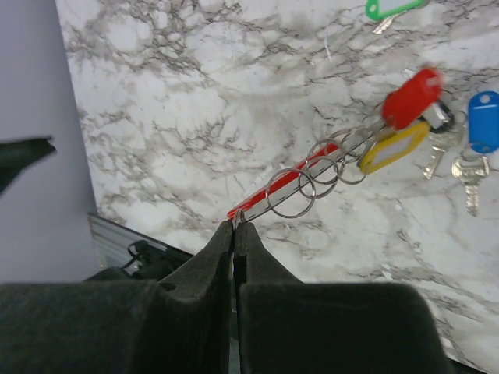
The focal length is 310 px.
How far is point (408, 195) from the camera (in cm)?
29.0
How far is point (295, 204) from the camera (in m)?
0.369
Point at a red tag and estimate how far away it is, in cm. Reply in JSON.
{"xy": [404, 105], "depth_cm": 20.7}
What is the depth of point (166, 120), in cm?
46.5
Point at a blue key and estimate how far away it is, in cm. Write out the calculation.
Position in the image: (484, 104)
Opposite edges: (483, 91), (483, 153)
Apparent size = 153 - 91 = 62 px
Physical size: about 4.8 cm
Distance from the camera = focal length * physical size / apparent size = 310 * 4.8 / 62 = 24.0 cm
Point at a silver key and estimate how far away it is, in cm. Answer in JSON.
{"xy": [470, 174], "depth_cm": 25.5}
